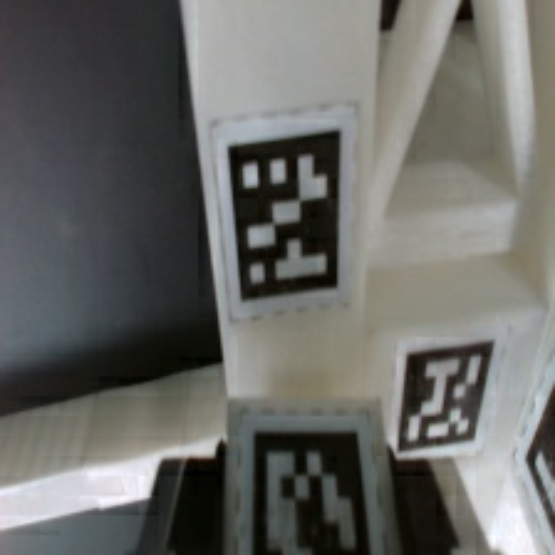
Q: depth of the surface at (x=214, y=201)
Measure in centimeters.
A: about 7.3 centimeters
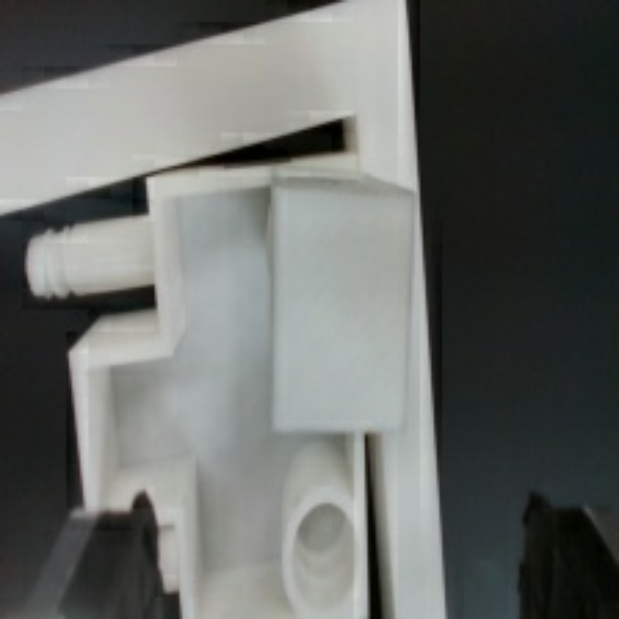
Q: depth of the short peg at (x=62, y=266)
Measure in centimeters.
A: about 16.0 centimeters
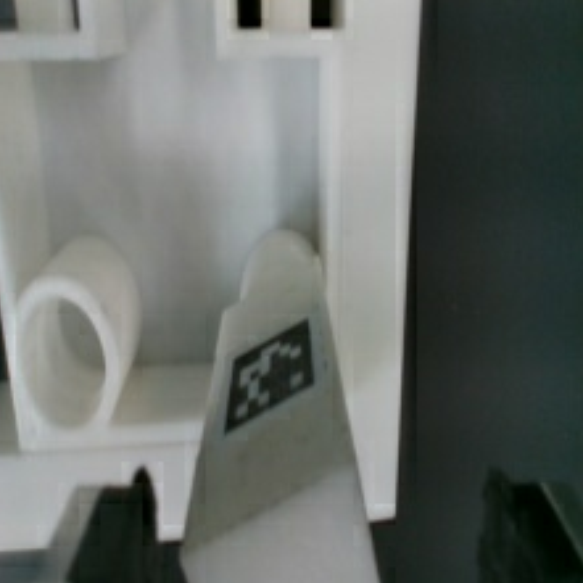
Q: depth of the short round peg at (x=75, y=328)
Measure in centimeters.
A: about 15.5 centimeters
